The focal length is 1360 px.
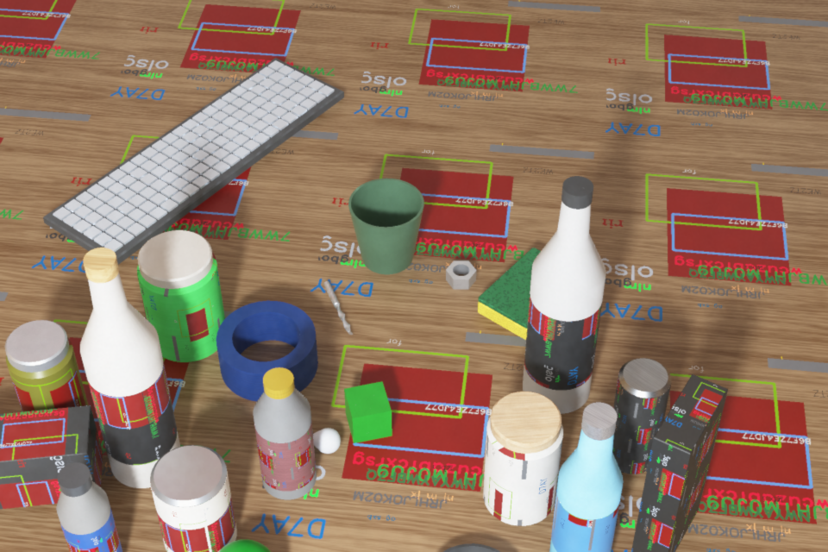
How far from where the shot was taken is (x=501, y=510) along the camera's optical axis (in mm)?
1381

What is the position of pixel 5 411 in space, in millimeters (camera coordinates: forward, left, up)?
(1506, 454, -151)

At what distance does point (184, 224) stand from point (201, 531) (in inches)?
20.42

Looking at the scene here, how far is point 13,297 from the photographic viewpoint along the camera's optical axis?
1.632m

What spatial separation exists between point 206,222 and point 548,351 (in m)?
0.521

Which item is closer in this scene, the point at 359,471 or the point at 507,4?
the point at 359,471

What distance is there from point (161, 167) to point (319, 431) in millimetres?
500

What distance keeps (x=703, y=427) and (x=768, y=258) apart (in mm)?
496

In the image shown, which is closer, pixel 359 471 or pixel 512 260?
pixel 359 471

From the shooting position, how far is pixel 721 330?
62.57 inches

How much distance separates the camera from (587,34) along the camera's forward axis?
6.612 feet

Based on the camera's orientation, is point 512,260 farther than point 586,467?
Yes

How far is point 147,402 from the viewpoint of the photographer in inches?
52.98

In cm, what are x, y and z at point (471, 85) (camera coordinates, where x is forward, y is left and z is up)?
(192.6, -8.2, 27.0)

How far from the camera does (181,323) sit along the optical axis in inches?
59.23

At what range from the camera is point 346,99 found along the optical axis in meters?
1.905

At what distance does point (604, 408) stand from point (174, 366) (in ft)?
1.841

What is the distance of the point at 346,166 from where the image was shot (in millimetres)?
1803

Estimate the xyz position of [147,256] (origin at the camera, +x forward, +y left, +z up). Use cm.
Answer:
(148.7, 29.3, 2.1)

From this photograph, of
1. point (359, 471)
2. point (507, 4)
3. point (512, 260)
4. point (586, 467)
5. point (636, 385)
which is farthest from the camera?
point (507, 4)

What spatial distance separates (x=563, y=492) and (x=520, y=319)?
343 millimetres

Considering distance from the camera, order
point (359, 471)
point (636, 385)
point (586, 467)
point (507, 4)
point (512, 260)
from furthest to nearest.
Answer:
point (507, 4), point (512, 260), point (359, 471), point (636, 385), point (586, 467)

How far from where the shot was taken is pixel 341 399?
1.517 m
